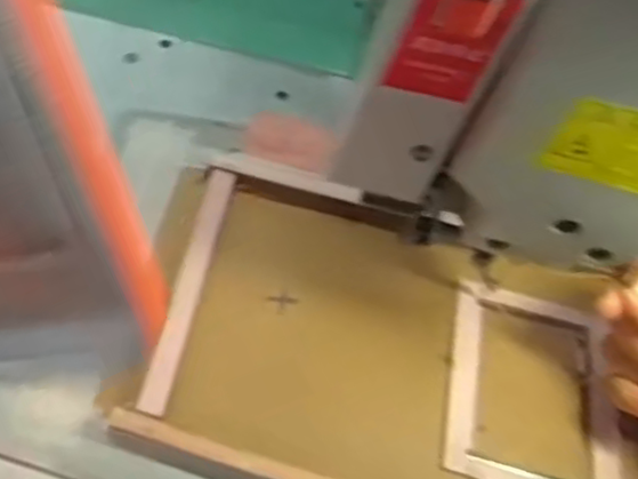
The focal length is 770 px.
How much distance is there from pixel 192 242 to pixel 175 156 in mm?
70

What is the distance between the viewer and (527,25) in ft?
0.987

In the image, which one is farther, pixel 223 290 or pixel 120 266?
pixel 223 290

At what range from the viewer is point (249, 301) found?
0.461 m

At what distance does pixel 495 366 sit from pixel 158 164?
237 millimetres

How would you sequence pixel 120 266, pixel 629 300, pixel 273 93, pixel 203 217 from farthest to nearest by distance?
pixel 273 93 → pixel 203 217 → pixel 629 300 → pixel 120 266

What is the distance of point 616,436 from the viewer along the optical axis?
18.39 inches

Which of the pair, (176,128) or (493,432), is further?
(176,128)

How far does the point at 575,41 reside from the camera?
0.998 ft

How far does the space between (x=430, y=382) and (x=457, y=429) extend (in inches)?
1.13

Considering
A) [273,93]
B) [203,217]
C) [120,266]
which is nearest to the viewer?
[120,266]

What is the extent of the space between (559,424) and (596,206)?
16.2cm

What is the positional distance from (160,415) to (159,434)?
0.039ft

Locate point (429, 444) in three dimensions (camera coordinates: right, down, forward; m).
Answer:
(0.056, 0.110, 0.439)

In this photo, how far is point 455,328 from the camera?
0.482 m

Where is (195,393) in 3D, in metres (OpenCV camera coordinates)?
(-0.067, 0.084, 0.413)

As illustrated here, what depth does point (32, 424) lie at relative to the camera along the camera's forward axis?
1.274 ft

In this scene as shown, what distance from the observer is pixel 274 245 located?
0.490 meters

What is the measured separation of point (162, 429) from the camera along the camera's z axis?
15.46 inches

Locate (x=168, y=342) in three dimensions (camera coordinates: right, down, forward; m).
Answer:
(-0.084, 0.058, 0.422)

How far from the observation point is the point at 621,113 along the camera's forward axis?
0.319 meters

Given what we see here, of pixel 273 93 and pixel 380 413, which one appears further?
pixel 273 93

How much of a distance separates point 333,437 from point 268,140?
20.3 centimetres
